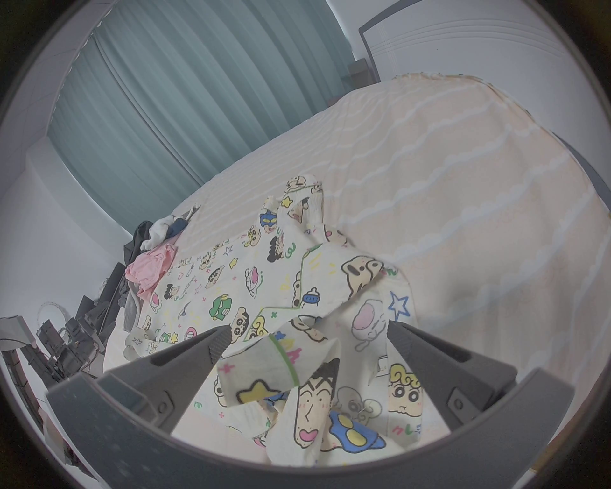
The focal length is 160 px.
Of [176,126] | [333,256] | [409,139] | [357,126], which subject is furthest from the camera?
[176,126]

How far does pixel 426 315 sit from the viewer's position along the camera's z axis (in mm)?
118

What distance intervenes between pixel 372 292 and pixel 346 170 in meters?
0.240

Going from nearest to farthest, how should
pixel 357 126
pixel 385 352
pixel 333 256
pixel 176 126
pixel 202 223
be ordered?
pixel 385 352, pixel 333 256, pixel 357 126, pixel 202 223, pixel 176 126

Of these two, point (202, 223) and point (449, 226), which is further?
point (202, 223)

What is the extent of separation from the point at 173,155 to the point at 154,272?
1373 millimetres

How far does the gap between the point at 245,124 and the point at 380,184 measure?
1395 millimetres

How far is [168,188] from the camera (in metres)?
1.379

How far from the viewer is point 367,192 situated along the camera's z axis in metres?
0.239

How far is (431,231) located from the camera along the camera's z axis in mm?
147

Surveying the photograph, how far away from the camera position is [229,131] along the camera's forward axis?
44.85 inches

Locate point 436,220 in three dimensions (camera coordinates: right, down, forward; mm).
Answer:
(141, -26, 148)

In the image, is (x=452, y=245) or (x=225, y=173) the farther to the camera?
(x=225, y=173)

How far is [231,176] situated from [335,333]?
94.1 cm

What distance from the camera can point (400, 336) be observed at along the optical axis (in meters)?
0.075

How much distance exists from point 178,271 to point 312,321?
43.7cm

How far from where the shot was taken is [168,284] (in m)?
0.362

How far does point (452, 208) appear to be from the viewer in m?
0.139

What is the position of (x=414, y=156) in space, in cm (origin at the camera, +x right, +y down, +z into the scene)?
(16.2, -13.1, 20.0)

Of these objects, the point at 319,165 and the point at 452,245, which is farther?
the point at 319,165

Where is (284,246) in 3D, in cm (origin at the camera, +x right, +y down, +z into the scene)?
(-2.7, 0.3, 21.4)

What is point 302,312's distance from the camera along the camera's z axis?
157 mm

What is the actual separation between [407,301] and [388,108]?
401 millimetres
